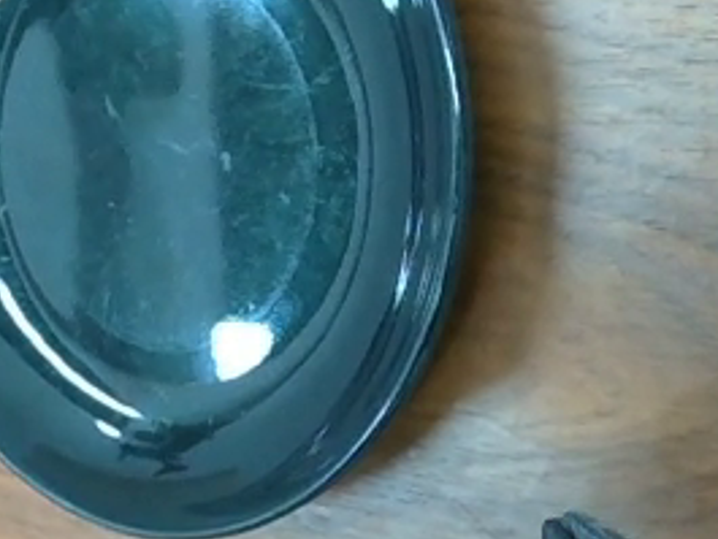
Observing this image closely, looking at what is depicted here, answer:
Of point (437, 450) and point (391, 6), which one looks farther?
point (437, 450)

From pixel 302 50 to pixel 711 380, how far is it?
0.296 ft

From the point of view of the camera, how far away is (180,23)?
211 mm

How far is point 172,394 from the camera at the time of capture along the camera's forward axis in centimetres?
22.0

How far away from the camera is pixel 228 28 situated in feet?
0.673

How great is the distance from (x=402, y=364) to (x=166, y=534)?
6.5cm

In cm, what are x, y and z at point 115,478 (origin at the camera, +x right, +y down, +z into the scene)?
(-5.1, 4.4, 21.8)

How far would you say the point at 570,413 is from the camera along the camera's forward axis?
18.3 cm

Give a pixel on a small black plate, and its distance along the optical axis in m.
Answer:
[161,134], 0.217 m

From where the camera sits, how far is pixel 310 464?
189mm

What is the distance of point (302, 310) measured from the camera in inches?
7.97

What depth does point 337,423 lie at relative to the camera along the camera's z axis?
7.37 inches

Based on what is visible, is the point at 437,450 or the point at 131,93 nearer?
the point at 437,450

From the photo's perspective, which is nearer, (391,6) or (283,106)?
(391,6)

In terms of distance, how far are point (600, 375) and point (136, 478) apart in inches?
3.78

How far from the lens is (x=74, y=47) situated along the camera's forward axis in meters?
0.226

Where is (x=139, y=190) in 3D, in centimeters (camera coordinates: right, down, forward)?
(-4.6, -1.6, 22.1)

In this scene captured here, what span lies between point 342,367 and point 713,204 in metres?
0.065
